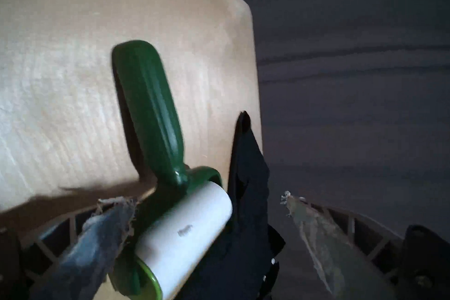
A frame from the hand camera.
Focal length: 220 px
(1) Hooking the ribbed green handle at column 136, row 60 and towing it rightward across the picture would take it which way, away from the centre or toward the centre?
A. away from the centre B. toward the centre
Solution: B
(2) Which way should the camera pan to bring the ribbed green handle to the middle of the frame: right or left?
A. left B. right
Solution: A
